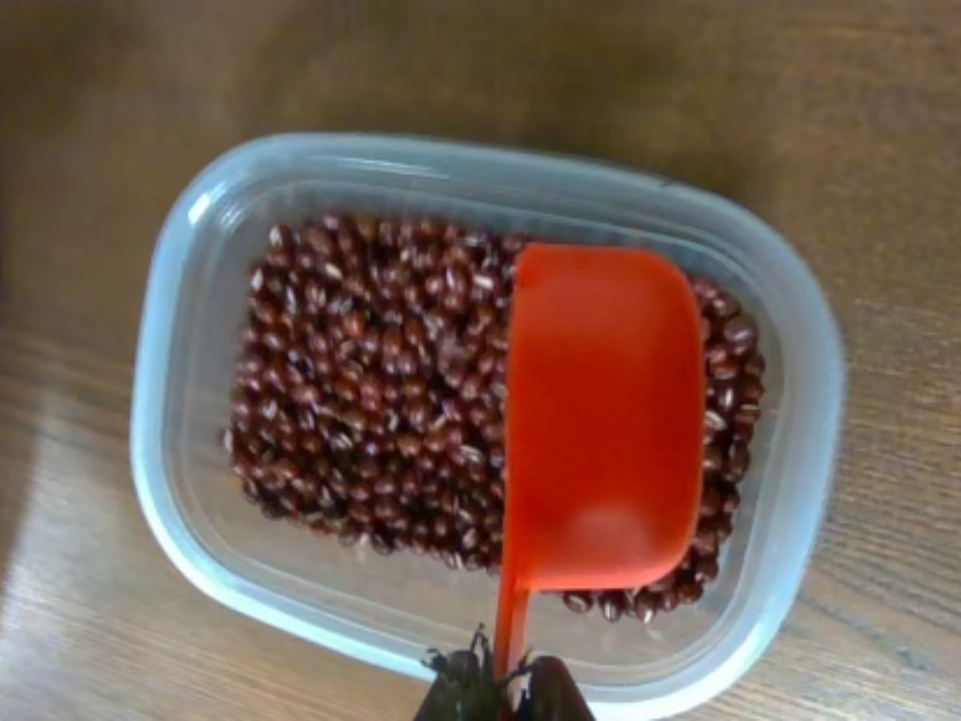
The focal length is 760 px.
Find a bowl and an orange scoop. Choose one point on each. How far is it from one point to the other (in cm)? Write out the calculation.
Bowl: pixel (340, 175), depth ≈ 17.2 cm
Orange scoop: pixel (603, 417), depth ≈ 9.7 cm
Offset in the image plane ≈ 7.5 cm
Depth offset = 17.2 - 9.7 = 7.5 cm
Total distance = sqrt(offset in the image plane^2 + depth offset^2) = sqrt(7.5^2 + 7.5^2) = 10.6 cm
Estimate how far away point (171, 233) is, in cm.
18.0
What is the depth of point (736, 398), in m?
0.18
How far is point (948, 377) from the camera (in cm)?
20.8
